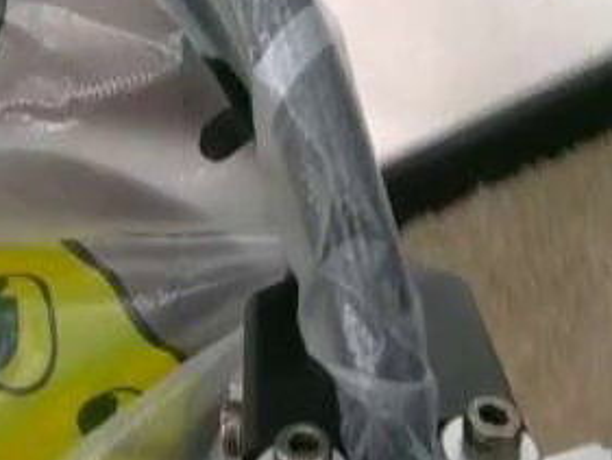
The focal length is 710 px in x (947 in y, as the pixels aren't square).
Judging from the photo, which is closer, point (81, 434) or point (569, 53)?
point (81, 434)

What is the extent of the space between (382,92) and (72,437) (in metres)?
0.37

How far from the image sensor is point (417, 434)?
0.09 meters

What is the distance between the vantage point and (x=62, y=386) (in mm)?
131

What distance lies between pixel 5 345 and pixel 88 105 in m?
0.04

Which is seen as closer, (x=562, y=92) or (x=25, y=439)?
(x=25, y=439)

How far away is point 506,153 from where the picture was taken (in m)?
0.51

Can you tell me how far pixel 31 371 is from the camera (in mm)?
129

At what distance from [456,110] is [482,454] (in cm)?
41.8

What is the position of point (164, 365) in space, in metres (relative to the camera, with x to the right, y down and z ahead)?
(-0.027, 0.020, 0.134)

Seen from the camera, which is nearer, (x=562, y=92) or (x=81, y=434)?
(x=81, y=434)

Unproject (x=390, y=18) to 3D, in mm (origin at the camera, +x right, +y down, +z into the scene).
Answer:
(52, -99, 448)

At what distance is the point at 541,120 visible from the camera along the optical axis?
0.50m

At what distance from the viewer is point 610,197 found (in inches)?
19.22

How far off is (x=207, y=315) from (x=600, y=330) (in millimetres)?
368

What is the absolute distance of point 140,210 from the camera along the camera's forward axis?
0.14 m

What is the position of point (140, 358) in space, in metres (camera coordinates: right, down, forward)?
(-0.032, 0.019, 0.133)

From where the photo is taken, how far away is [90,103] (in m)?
0.14

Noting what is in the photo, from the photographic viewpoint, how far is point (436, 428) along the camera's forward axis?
0.293ft

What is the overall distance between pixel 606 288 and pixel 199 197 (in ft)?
1.25

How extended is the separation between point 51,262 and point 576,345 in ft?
1.25
